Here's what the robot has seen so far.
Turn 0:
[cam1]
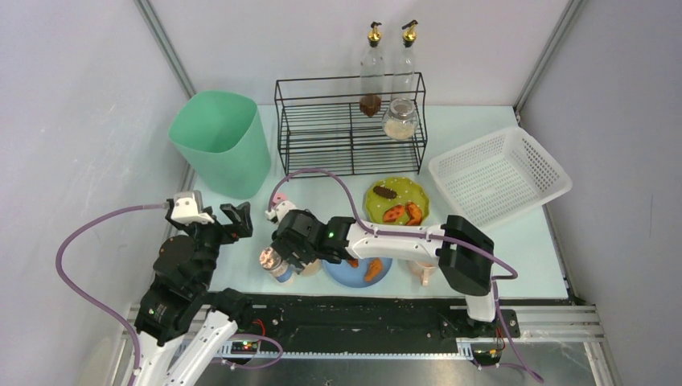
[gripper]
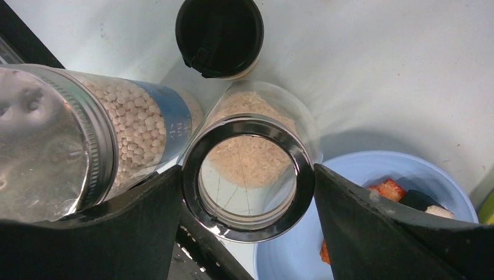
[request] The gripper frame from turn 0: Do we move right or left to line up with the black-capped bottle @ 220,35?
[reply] left
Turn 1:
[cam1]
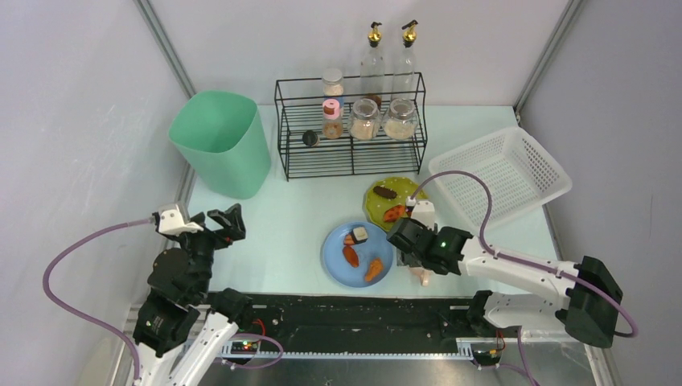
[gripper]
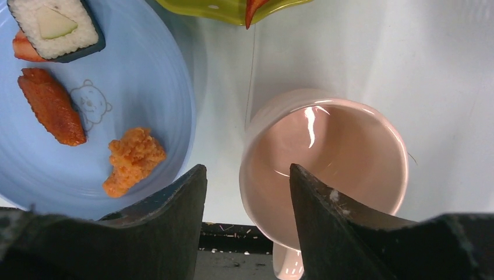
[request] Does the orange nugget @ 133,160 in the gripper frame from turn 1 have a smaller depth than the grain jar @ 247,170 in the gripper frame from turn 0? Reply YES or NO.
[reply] YES
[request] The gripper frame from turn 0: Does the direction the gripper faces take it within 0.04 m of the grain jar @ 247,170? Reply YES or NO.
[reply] NO
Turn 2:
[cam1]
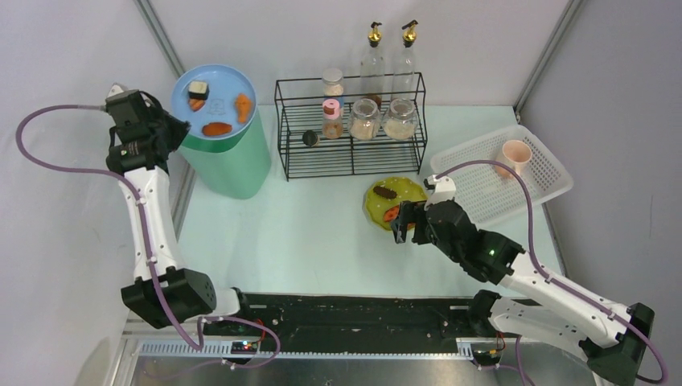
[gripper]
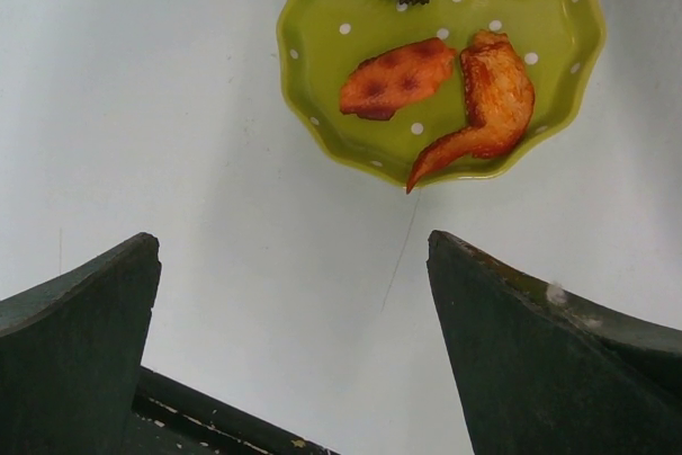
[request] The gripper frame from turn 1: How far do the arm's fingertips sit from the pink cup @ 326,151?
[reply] 0.090 m
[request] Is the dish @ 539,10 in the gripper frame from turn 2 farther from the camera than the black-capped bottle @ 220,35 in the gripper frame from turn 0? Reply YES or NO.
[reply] YES
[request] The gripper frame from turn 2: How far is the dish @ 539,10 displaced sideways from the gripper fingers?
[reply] 0.150 m right
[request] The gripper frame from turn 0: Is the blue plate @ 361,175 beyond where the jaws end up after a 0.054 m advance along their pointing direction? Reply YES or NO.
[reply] NO
